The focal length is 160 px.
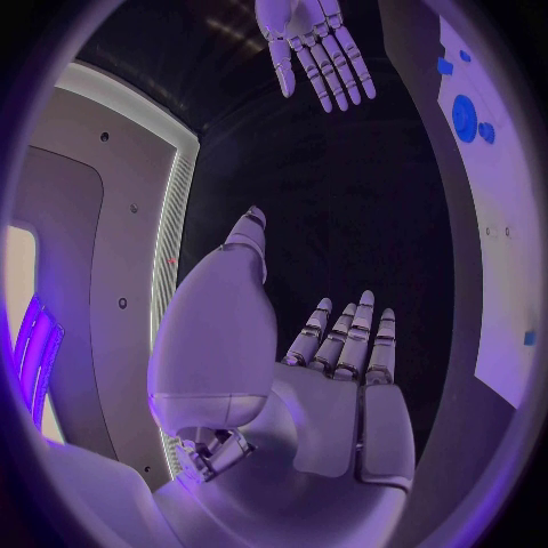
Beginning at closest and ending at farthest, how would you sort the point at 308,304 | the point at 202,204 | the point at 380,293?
the point at 380,293 → the point at 308,304 → the point at 202,204

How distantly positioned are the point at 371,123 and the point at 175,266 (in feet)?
4.947

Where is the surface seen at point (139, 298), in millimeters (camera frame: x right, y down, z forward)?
(-1060, 148, 929)

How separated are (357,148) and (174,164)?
141.9 centimetres

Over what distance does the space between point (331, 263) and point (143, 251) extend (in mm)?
1310

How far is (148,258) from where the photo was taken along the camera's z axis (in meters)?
0.989

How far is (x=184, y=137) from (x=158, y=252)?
0.902 m

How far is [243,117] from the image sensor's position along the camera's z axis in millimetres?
882

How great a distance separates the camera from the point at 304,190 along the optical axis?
620 millimetres

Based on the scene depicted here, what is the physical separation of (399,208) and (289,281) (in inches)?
18.75

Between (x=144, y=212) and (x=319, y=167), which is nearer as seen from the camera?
(x=319, y=167)

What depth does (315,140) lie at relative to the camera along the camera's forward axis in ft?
1.981

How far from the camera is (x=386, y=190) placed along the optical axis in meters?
0.450

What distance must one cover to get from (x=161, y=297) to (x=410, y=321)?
5.031ft

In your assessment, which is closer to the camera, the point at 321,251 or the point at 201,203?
the point at 321,251

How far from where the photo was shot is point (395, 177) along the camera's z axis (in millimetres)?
430

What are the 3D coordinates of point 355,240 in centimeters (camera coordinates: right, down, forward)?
(28.1, -9.8, 50.6)

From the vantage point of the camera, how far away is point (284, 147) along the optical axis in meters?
0.686

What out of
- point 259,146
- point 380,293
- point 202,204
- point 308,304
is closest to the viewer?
point 380,293

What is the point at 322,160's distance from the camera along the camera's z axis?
58.5 centimetres

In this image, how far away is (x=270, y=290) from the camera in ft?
2.207

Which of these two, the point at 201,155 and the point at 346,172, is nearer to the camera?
the point at 346,172

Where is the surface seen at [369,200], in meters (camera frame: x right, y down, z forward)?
(0.338, -0.217, 0.483)
